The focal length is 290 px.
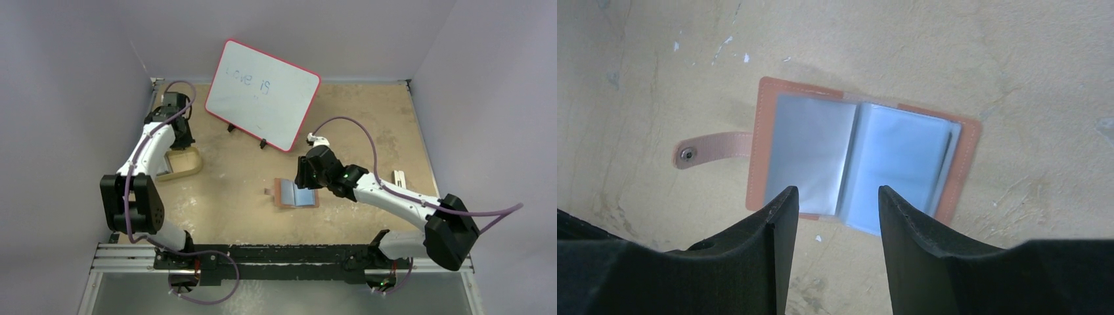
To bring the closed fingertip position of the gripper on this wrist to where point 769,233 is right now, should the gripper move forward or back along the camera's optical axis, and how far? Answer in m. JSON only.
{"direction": "back", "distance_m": 0.061}

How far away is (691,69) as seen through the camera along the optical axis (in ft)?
0.816

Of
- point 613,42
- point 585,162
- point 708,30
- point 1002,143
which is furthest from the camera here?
point 585,162

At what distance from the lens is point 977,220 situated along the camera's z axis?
21.0 cm

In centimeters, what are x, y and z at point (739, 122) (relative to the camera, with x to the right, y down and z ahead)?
(-8.8, -3.4, 24.7)

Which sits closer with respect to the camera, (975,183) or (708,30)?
(975,183)

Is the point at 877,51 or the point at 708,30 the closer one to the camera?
the point at 877,51

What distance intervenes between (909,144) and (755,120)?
0.114m

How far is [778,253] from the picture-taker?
100mm

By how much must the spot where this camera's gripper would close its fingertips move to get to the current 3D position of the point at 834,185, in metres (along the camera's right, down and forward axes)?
(-0.004, 0.003, 0.071)

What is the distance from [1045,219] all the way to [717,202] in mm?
274

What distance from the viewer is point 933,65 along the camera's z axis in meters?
0.195

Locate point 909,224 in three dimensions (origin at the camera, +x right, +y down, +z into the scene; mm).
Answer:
(22, 20, 92)

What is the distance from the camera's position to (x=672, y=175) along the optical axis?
0.283 meters

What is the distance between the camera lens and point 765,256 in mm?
84

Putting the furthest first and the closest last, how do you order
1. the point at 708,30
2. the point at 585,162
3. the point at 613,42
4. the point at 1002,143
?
the point at 585,162, the point at 613,42, the point at 708,30, the point at 1002,143

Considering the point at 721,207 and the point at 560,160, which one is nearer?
the point at 721,207

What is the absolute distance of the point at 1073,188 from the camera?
0.188 metres

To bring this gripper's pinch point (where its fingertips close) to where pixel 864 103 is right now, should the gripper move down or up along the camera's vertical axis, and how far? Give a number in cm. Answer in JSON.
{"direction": "up", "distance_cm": 5.8}

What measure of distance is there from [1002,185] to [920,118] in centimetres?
7.6

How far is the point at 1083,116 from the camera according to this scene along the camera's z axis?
0.177m

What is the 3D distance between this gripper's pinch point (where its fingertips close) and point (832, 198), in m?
0.075

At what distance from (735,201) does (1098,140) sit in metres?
0.282

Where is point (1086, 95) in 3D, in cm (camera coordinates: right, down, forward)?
(15.2, -4.1, 17.4)

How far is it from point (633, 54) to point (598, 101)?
0.234 feet

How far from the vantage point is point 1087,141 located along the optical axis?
7.07 inches

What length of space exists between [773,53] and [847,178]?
0.114 metres
